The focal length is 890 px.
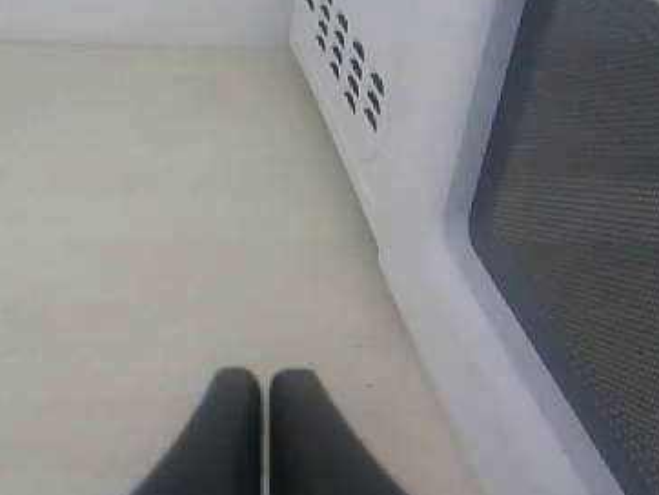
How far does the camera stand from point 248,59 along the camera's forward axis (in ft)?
2.127

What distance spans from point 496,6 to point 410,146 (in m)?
0.087

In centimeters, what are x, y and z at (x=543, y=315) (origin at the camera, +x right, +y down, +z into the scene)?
(7.2, 2.3, 30.8)

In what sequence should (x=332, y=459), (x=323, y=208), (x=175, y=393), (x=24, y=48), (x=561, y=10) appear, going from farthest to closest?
(x=24, y=48), (x=323, y=208), (x=175, y=393), (x=561, y=10), (x=332, y=459)

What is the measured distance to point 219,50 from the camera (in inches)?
25.76

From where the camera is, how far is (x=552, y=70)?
29.7 cm

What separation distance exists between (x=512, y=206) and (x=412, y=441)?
105 mm

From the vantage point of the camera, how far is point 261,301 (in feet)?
1.398

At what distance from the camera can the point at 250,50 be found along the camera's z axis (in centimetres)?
65.9

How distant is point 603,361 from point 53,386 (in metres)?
0.216

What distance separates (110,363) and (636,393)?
216mm

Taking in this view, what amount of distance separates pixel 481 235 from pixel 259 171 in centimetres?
20.1

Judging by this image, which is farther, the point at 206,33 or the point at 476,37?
the point at 206,33

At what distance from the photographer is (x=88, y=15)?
616 mm

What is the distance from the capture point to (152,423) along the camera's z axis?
35.6 cm

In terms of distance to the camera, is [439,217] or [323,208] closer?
[439,217]

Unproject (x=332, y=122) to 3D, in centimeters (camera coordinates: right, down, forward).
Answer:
(0.2, -7.5, 53.5)

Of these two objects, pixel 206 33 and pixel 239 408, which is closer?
pixel 239 408

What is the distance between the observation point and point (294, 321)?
1.368 feet

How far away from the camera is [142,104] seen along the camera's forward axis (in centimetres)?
57.3

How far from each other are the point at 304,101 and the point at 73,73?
158 mm

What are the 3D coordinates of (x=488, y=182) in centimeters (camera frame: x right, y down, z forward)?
(6.1, -2.5, 34.9)

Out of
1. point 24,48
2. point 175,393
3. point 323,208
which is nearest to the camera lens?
point 175,393
